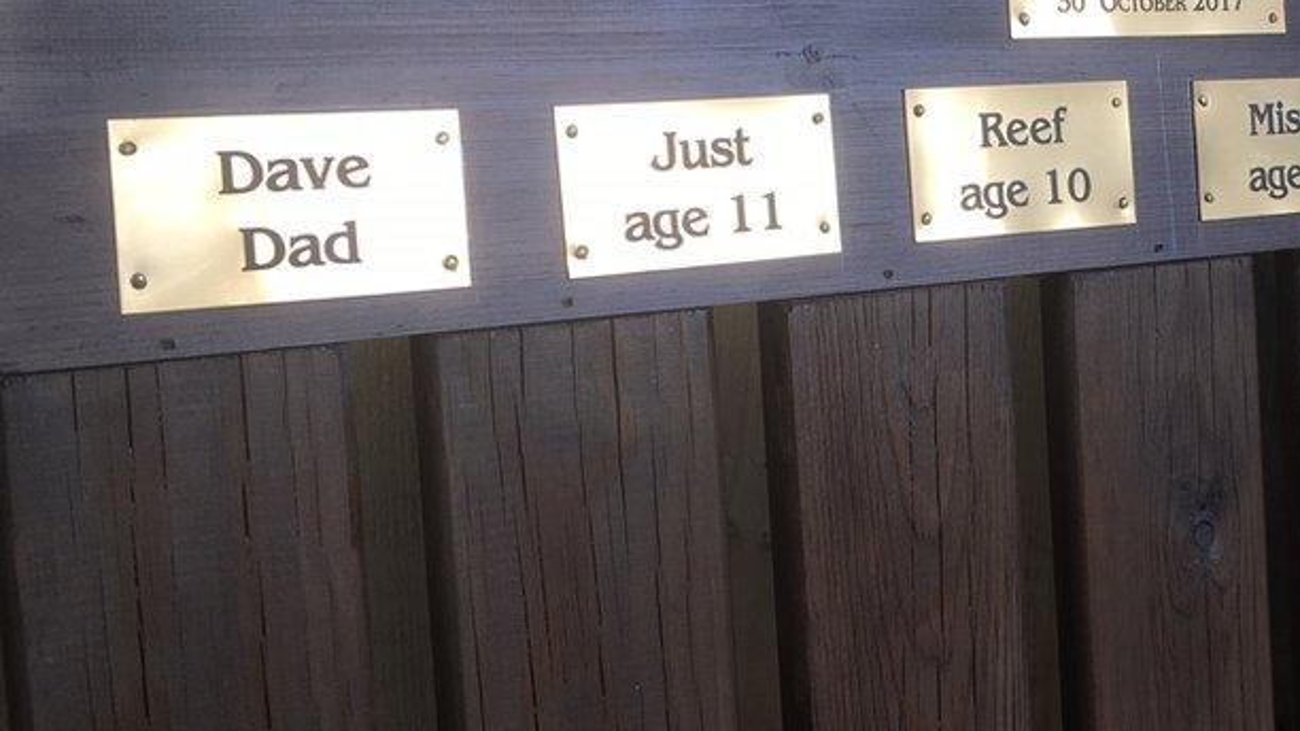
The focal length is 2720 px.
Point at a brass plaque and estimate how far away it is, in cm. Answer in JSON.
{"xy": [287, 209], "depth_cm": 78.7}
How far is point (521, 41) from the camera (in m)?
0.818
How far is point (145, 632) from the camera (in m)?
0.780
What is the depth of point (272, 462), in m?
0.792
